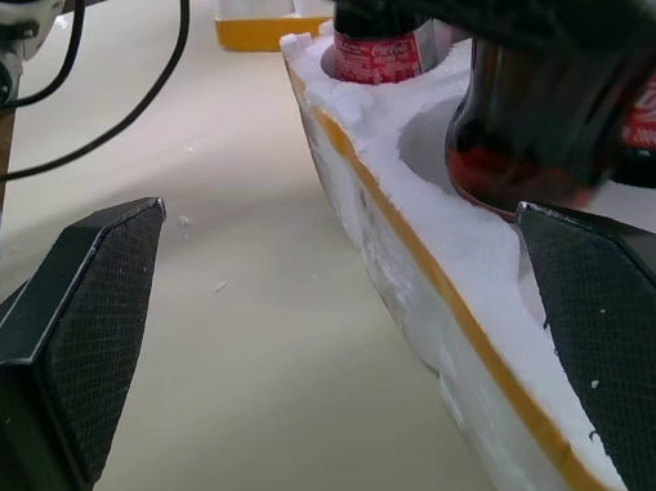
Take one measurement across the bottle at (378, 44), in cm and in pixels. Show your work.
True size ≈ 4.8 cm
Edge pixels: (334, 42), (434, 48)
Size in pixels = √((434 - 334)² + (48 - 42)²) = 100 px
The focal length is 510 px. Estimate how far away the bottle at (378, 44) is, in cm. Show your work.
Depth = focal length × true size / size in pixels = 510 × 4.8 / 100 = 24.5 cm
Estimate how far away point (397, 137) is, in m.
0.210
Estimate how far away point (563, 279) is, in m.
0.085
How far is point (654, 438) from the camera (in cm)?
6.3
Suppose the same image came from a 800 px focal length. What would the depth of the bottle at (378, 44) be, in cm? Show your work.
Depth = focal length × true size / size in pixels = 800 × 4.8 / 100 = 38.4 cm
